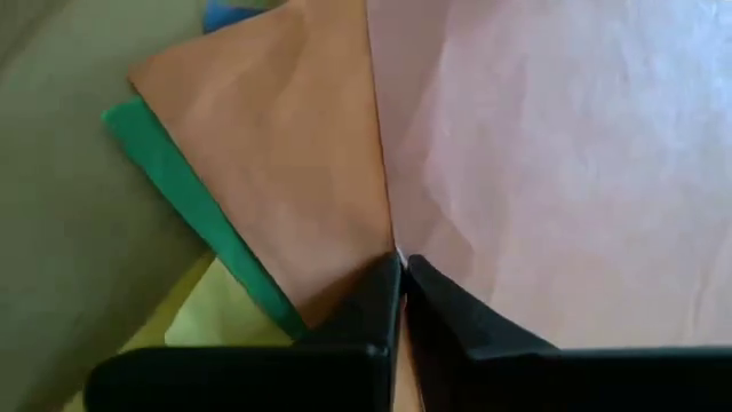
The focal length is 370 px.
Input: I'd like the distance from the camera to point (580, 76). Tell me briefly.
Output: Roughly 4.9 inches from the viewpoint.
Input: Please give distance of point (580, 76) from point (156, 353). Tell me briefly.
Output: About 5.6 inches, straight-line.
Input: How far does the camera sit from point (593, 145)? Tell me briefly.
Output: Roughly 5.1 inches from the viewpoint.
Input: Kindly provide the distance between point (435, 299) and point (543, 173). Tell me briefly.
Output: Close to 2.7 inches.
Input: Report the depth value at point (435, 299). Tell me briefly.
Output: 3.0 inches or so.
